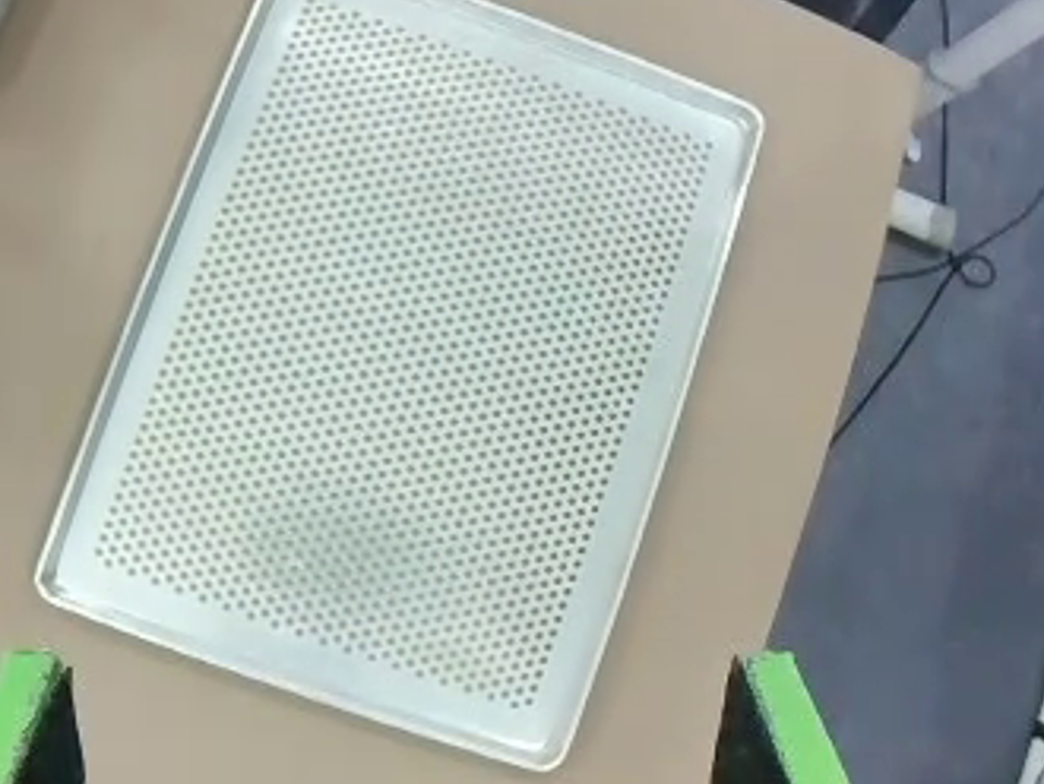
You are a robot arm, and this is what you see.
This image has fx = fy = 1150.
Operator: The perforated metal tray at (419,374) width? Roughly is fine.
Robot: 12 inches
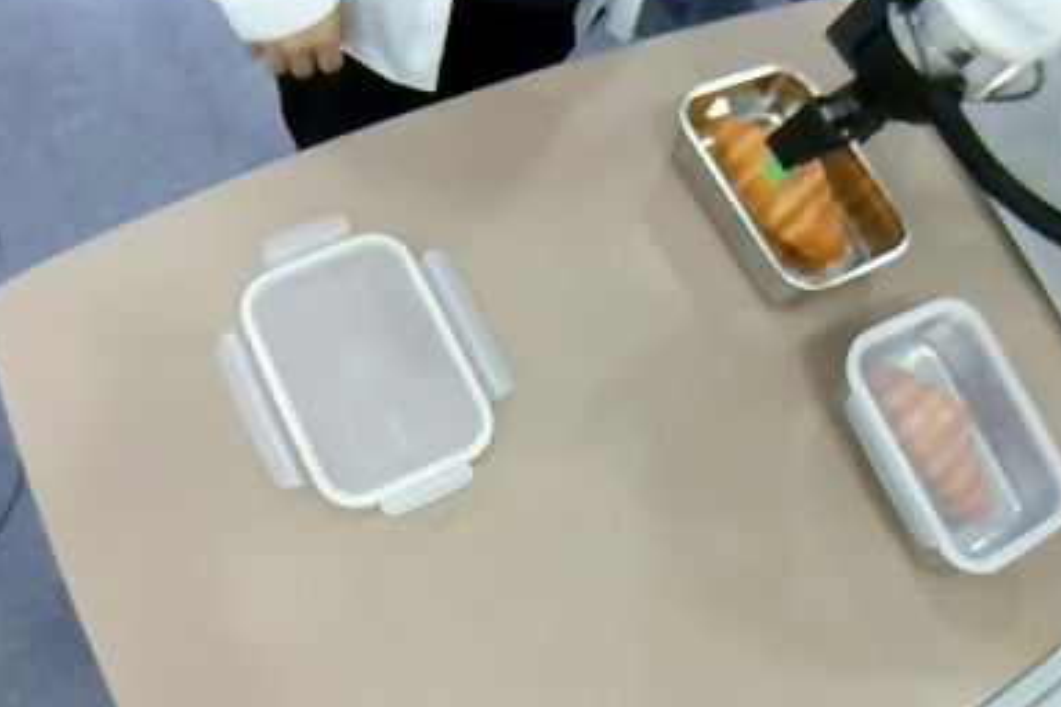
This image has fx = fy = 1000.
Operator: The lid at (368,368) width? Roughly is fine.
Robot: 5 inches
